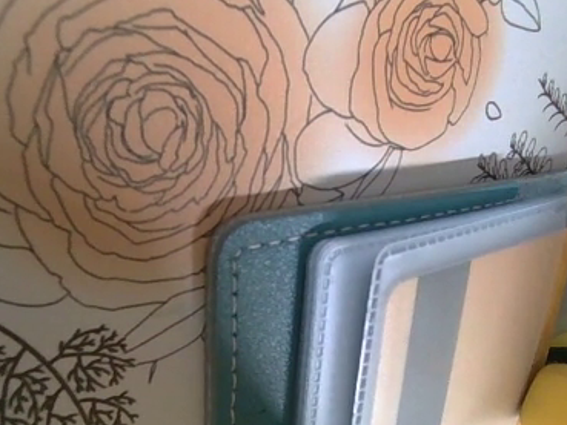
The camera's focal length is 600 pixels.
- Camera distance of the spot at pixel (414,168)? (Unit: cm) Write numbers in words.
- nine centimetres
- Distance between the spot at pixel (228,171) and the spot at pixel (414,168) please
(Unit: cm) Write numbers in words.
- three centimetres
- Quick check: how far is the spot at pixel (19,416) from the spot at pixel (274,79)? (Unit: cm) Write numbers in words.
- five centimetres
- Could you tell me how far apart the spot at pixel (43,361) and the spot at pixel (180,49) really are? (Unit: cm) Write numbers in words.
- four centimetres
